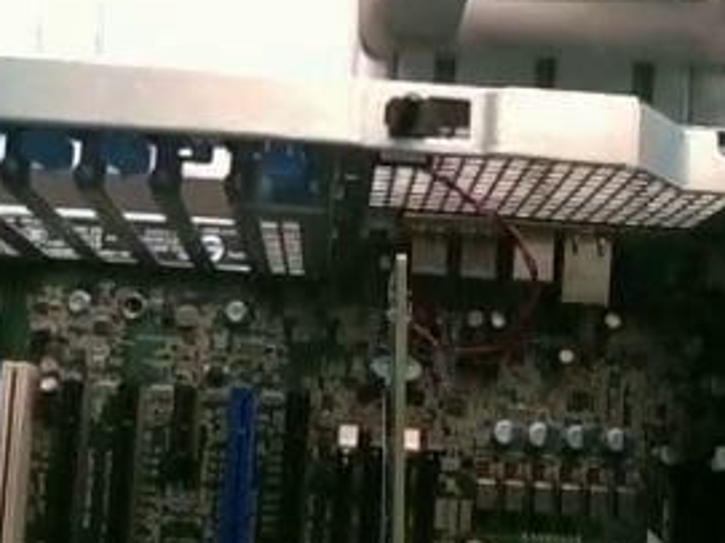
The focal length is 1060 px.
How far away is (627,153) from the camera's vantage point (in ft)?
0.83

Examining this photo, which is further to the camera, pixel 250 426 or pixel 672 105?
pixel 672 105

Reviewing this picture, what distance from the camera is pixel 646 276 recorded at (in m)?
0.40

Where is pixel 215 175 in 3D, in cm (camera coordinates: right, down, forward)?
(-4.0, -2.5, 29.0)

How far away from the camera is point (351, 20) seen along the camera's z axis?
17.17 inches

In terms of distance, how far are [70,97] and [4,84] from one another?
16 mm

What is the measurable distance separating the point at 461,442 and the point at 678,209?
0.11 m

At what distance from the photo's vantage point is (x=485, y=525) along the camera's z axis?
381 mm

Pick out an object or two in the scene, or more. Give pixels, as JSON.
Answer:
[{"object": "ram", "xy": [399, 522]}]

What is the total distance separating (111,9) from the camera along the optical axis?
17.00 inches

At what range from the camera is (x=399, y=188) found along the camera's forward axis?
33.9 centimetres

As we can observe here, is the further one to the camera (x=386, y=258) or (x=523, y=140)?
(x=386, y=258)

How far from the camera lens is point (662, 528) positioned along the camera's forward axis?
0.38m

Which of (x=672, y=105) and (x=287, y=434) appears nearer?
(x=287, y=434)

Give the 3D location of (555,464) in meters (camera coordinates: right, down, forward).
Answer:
(0.071, 0.072, 0.386)

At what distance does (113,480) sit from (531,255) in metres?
0.17

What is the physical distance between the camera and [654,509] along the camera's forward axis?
0.39 m

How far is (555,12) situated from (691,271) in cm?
11.8
